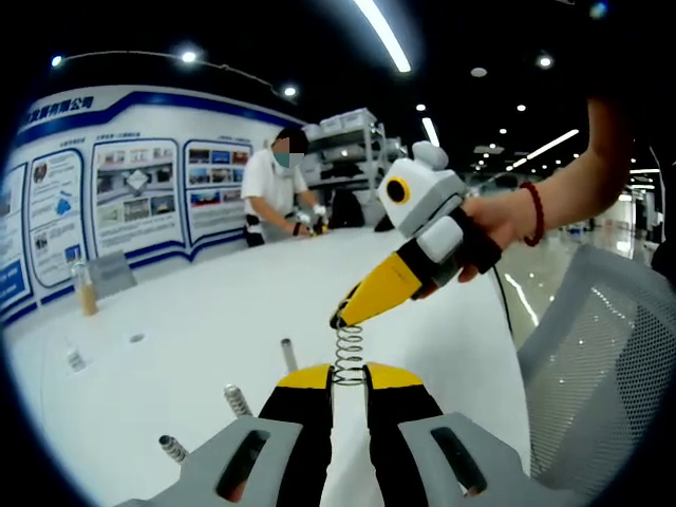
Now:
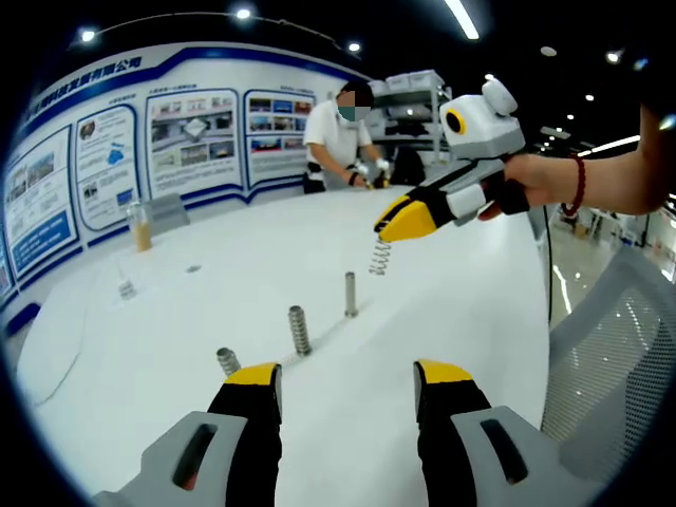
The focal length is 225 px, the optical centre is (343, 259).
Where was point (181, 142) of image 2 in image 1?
[124, 195]
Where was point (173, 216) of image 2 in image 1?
[119, 275]
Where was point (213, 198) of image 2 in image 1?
[157, 256]
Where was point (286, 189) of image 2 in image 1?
[228, 243]
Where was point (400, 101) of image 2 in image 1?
[335, 143]
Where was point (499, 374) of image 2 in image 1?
[472, 413]
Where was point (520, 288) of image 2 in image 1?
[476, 315]
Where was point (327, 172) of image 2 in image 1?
[267, 224]
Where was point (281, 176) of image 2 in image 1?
[221, 231]
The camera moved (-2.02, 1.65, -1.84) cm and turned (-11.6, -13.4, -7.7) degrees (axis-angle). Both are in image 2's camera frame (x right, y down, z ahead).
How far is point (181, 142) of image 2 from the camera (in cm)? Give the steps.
Same point in image 1: (124, 195)
Lens distortion: too large to triangulate
Estimated depth ≈ 141.2 cm
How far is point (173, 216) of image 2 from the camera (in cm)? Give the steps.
Same point in image 1: (119, 275)
Lens distortion: too large to triangulate
Estimated depth ≈ 133.5 cm
